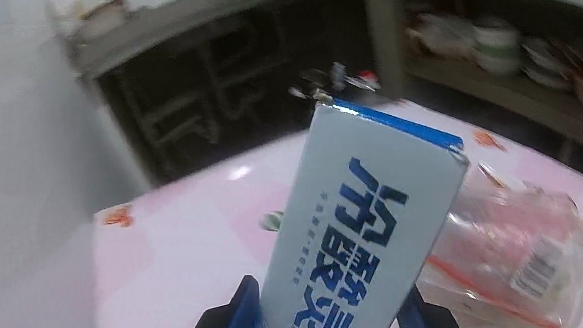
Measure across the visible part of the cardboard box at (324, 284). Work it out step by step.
True span ~ 4.4 cm
Edge pixels: (269, 267), (398, 309)
Span in the image = sqrt((398 - 269)**2 + (309 - 267)**2) = 136 px
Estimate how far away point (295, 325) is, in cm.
10.2
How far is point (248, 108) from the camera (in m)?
1.377
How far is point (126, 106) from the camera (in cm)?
107.9
